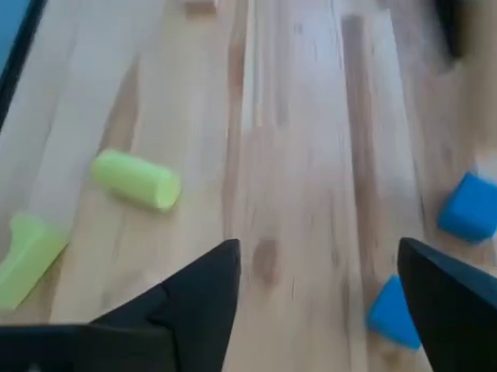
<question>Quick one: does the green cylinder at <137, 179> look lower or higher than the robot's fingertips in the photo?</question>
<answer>higher</answer>
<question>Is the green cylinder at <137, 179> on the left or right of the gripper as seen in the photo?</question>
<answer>left</answer>
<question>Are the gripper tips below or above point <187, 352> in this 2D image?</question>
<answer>above</answer>
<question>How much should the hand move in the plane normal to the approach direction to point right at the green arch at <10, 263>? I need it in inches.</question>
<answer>7.9 left / 2.7 down</answer>
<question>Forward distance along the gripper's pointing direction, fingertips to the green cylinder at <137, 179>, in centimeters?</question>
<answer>14.1</answer>
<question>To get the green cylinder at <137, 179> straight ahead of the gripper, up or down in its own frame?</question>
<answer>down</answer>
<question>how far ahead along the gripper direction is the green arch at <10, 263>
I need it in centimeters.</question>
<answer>10.5</answer>
